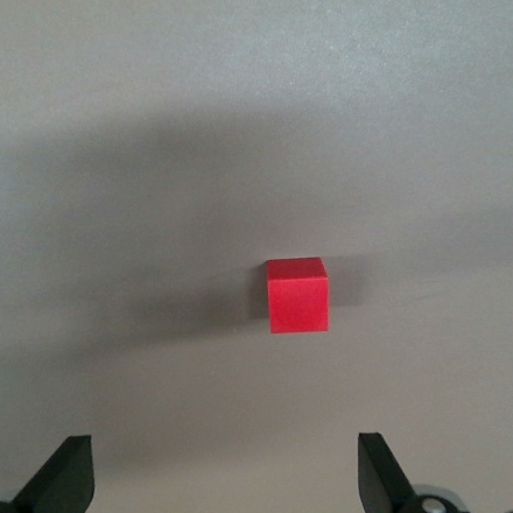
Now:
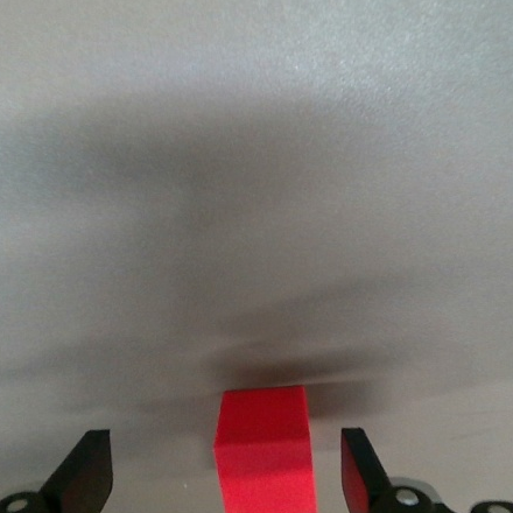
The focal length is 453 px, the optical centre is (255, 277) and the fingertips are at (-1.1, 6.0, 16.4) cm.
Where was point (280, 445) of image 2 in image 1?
[309, 280]
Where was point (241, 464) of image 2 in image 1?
[284, 292]
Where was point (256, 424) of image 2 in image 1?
[292, 272]
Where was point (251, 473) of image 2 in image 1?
[289, 299]
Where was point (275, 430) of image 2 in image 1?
[306, 274]
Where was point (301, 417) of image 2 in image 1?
[321, 270]
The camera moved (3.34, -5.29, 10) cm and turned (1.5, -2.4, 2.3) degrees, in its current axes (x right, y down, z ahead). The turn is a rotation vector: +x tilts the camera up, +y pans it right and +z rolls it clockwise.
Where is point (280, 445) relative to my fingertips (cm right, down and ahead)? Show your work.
In image 1: (309, 280)
Lens distortion: small
Without the rotation = (309, 280) rotated by (-1.5, 2.4, -2.3) degrees = (329, 289)
Disparity in y = 289 - 445 = -156 px
Pixels from centre = 289 - 277 = 12 px
Depth = (focal length × move down - pixels from centre × move ahead) / disparity = (453 × (-5.29) - 12 × 10) / (-156) = (-2396.37 - 120) / (-156) = -2516.37 / (-156) = 16.1 cm
Right of the camera = (x - centre x) × depth / focal length = (280 - 255) × 16.1 / 453 = 0.9 cm
Down from the camera = (y - centre y) × depth / focal length = (445 - 277) × 16.1 / 453 = 6.0 cm
Offset = (right, down, depth) - fingertips = (0.9, 6.0, 16.1) - (-1.1, 6.0, 16.4) = (2.0, 0.0, -0.3) cm
Would closing now pinch that exact spot? yes
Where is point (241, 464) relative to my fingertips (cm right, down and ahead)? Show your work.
In image 1: (284, 292)
Lens distortion: small
Without the rotation = (284, 292) rotated by (-1.5, 2.4, -2.3) degrees = (304, 302)
Disparity in y = 302 - 464 = -162 px
Pixels from centre = 302 - 277 = 25 px
Depth = (focal length × move down - pixels from centre × move ahead) / disparity = (453 × (-5.29) - 25 × 10) / (-162) = (-2396.37 - 250) / (-162) = -2646.37 / (-162) = 16.3 cm
Right of the camera = (x - centre x) × depth / focal length = (241 - 255) × 16.3 / 453 = -0.5 cm
Down from the camera = (y - centre y) × depth / focal length = (464 - 277) × 16.3 / 453 = 6.7 cm
Offset = (right, down, depth) - fingertips = (-0.5, 6.7, 16.3) - (-1.1, 6.0, 16.4) = (0.6, 0.7, -0.1) cm
Would closing now pinch that exact spot? yes
